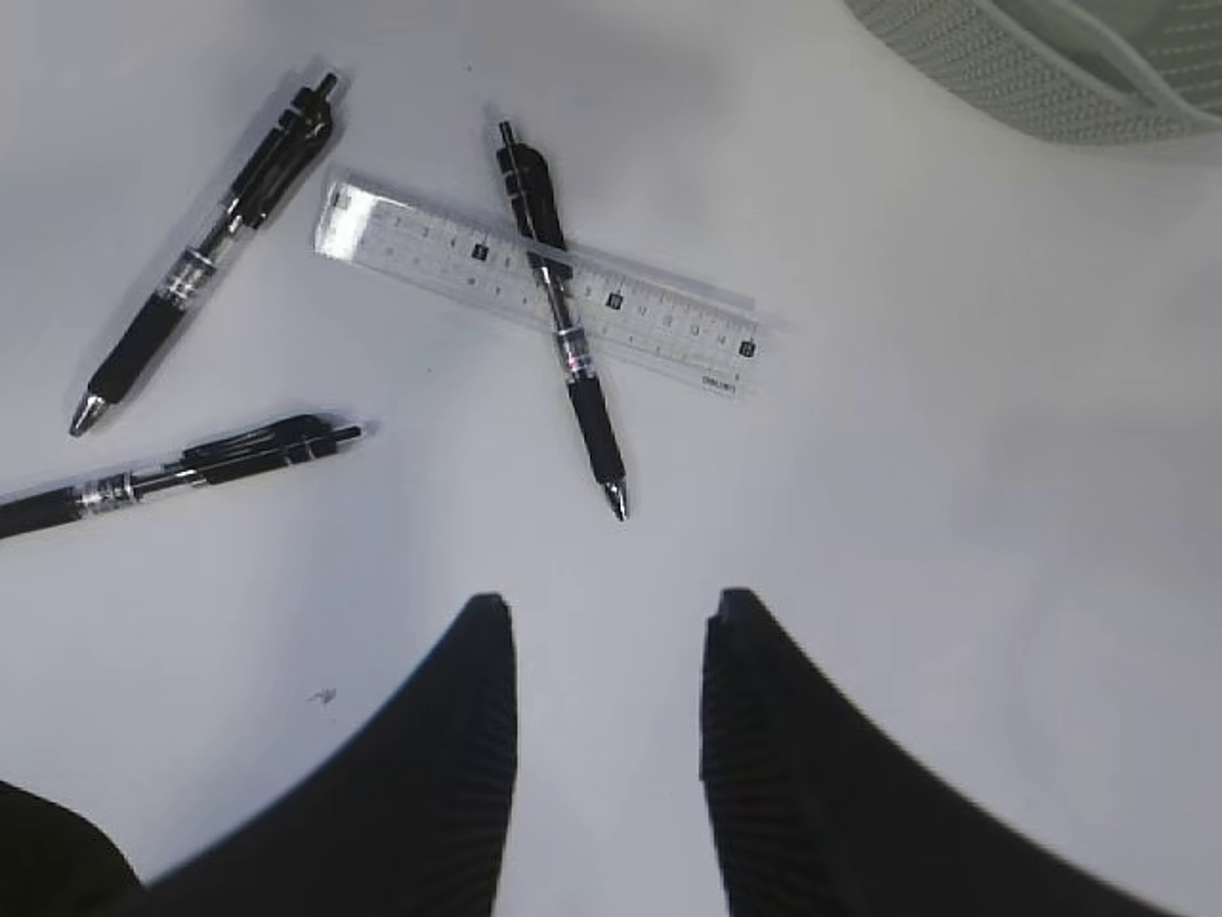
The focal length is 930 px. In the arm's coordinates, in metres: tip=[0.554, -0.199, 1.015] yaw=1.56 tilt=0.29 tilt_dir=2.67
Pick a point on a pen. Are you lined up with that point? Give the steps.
Pen: pixel (302, 128)
Spot straight below the gripper: (510, 392)
Error right in the image: about -0.067 m
Error up in the image: about 0.089 m
Image right, in the arm's axes = (cos(yaw), sin(yaw)) = (cos(1.56), sin(1.56)) = (0.011, 1.000)
Image up, in the arm's axes = (-sin(yaw), cos(yaw)) = (-1.000, 0.011)
Move = error right * image right + error up * image up = -0.067 * (0.011, 1.000) + 0.089 * (-1.000, 0.011) = (-0.090, -0.066) m
Target = tip + move = (0.554, -0.199) + (-0.090, -0.066) = (0.464, -0.265) m
Distance to move = sqrt((-0.090)^2 + (-0.066)^2) = 0.112 m
Lined up (within 0.02 m)? 0.112 >= 0.02, so no
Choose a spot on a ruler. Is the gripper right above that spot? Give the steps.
Ruler: pixel (694, 333)
Spot straight below the gripper: (510, 392)
Error right in the image: about 0.065 m
Error up in the image: about 0.021 m
Image right, in the arm's axes = (cos(yaw), sin(yaw)) = (cos(1.56), sin(1.56)) = (0.011, 1.000)
Image up, in the arm's axes = (-sin(yaw), cos(yaw)) = (-1.000, 0.011)
Move = error right * image right + error up * image up = 0.065 * (0.011, 1.000) + 0.021 * (-1.000, 0.011) = (-0.020, 0.065) m
Target = tip + move = (0.554, -0.199) + (-0.020, 0.065) = (0.534, -0.134) m
Distance to move = sqrt((-0.020)^2 + 0.065^2) = 0.068 m
Lined up (within 0.02 m)? 0.068 >= 0.02, so no
